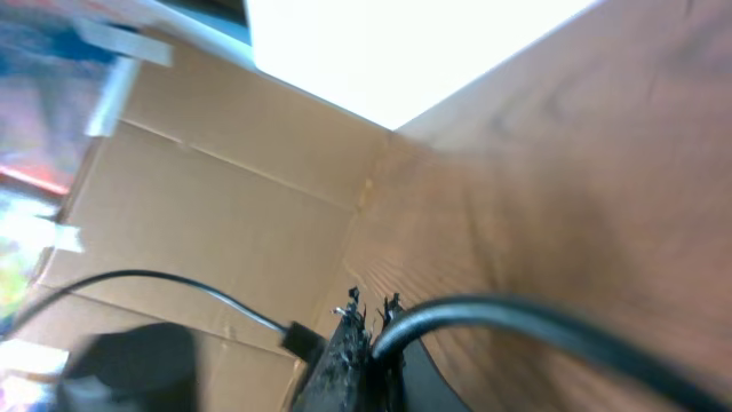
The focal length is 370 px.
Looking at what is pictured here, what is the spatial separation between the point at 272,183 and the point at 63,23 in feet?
1.730

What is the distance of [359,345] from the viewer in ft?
0.250

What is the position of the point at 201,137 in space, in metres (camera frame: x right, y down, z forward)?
(-0.362, -0.150, 0.832)

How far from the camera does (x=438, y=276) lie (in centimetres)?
40.5

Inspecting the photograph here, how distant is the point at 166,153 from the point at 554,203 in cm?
79.7

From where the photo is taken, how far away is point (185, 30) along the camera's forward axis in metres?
0.784

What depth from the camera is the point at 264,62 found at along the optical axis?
0.827 metres

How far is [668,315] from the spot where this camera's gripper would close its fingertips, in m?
0.168

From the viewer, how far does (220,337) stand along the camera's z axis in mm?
842

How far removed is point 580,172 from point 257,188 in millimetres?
716

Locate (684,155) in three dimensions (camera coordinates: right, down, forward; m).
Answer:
(0.173, -0.027, 0.197)

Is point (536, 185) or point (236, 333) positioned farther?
point (236, 333)

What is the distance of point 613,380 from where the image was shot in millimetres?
186

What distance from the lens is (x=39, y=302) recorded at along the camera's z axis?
0.771 metres

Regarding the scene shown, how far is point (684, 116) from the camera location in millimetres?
207

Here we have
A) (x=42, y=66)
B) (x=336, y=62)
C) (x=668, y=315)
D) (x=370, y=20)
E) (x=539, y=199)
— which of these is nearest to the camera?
(x=668, y=315)

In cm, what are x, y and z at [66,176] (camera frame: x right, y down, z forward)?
(-62.2, -5.8, 77.2)

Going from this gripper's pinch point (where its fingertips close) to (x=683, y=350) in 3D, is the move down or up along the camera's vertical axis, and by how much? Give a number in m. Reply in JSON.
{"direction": "down", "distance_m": 0.031}

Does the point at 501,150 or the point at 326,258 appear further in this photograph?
the point at 326,258

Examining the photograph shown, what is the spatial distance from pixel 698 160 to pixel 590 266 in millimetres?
78

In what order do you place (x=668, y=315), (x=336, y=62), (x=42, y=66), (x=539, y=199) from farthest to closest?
(x=42, y=66) > (x=336, y=62) > (x=539, y=199) > (x=668, y=315)

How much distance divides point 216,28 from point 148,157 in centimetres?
31.5

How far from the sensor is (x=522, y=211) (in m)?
0.311

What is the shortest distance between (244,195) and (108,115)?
0.326 meters

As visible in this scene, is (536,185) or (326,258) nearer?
(536,185)

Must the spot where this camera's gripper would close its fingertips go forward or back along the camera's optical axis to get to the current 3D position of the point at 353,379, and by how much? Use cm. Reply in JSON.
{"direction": "back", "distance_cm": 2.9}

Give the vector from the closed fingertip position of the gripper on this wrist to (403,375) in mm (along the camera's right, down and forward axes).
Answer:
(7, -5, -30)
